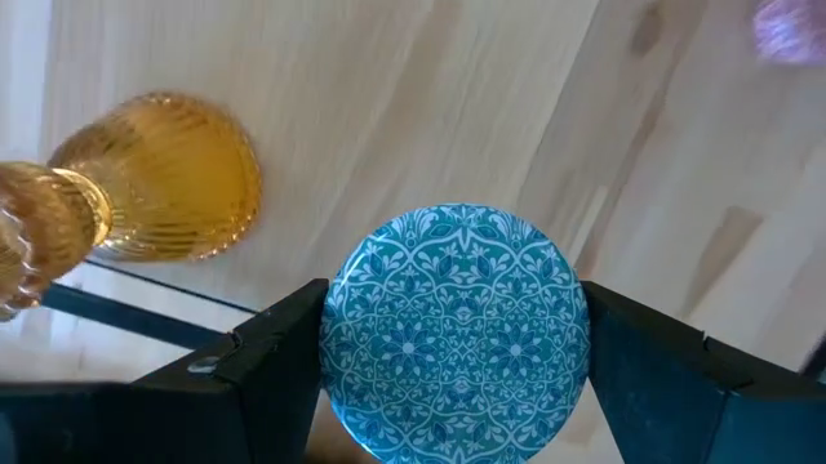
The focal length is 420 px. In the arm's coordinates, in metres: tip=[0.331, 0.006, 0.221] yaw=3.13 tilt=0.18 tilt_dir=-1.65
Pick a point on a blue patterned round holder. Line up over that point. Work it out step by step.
Blue patterned round holder: pixel (454, 321)
Where the gripper would land: (454, 308)
Error right in the picture ~ -0.002 m
Error up in the picture ~ 0.005 m, ignoring height (the point only appears below the landing spot because of the viewpoint)
Picture right, in the arm's axes = (cos(yaw), sin(yaw)) = (cos(3.13), sin(3.13)) = (-1.000, 0.012)
Picture up, in the arm's axes = (-sin(yaw), cos(yaw)) = (-0.012, -1.000)
Move = error right * picture right + error up * picture up = -0.002 * (-1.000, 0.012) + 0.005 * (-0.012, -1.000) = (0.002, -0.005) m
New position = tip + move = (0.331, 0.006) + (0.002, -0.005) = (0.333, 0.001) m
Distance to move = sqrt(0.002**2 + (-0.005)**2) = 0.005 m
Lined up already (within 0.02 m)? 0.005 < 0.02, so yes
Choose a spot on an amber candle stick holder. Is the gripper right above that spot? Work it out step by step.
Amber candle stick holder: pixel (142, 193)
Where the gripper would land: (454, 308)
Error right in the picture ~ -0.098 m
Error up in the picture ~ 0.029 m
Picture right, in the arm's axes = (cos(yaw), sin(yaw)) = (cos(3.13), sin(3.13)) = (-1.000, 0.012)
Picture up, in the arm's axes = (-sin(yaw), cos(yaw)) = (-0.012, -1.000)
Move = error right * picture right + error up * picture up = -0.098 * (-1.000, 0.012) + 0.029 * (-0.012, -1.000) = (0.098, -0.030) m
New position = tip + move = (0.331, 0.006) + (0.098, -0.030) = (0.429, -0.024) m
Distance to move = sqrt(0.098**2 + (-0.030)**2) = 0.102 m
Lined up (within 0.02 m)? 0.102 >= 0.02, so no
